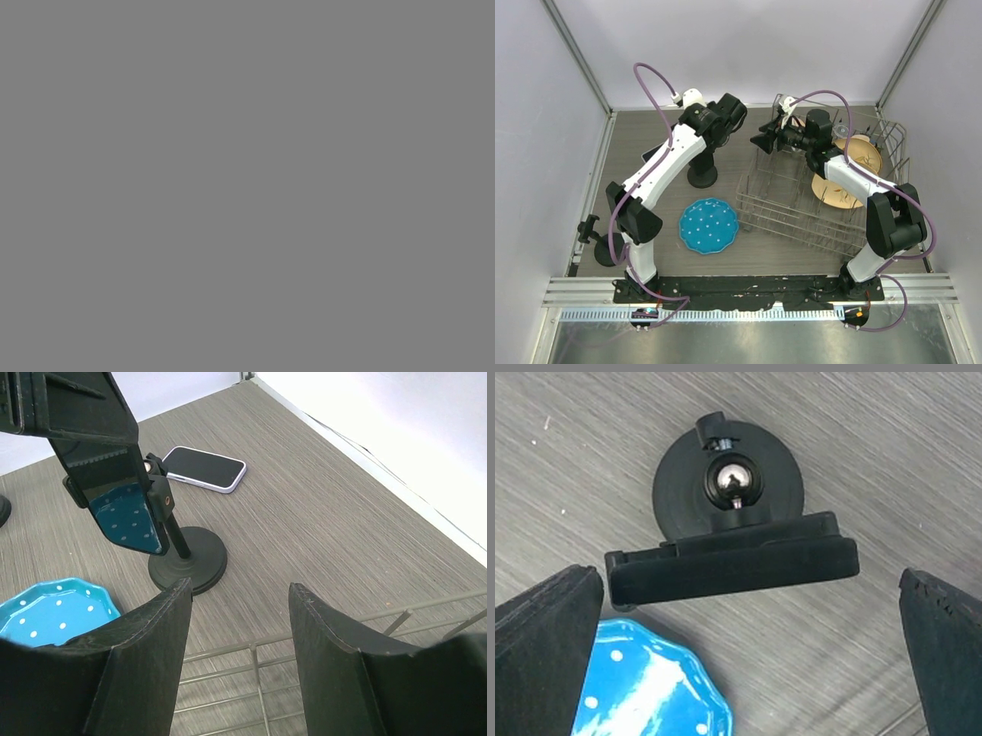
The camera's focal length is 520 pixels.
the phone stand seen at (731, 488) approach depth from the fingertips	7 centimeters.
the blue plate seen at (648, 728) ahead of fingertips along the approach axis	4 centimeters.
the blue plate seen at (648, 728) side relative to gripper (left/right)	Left.
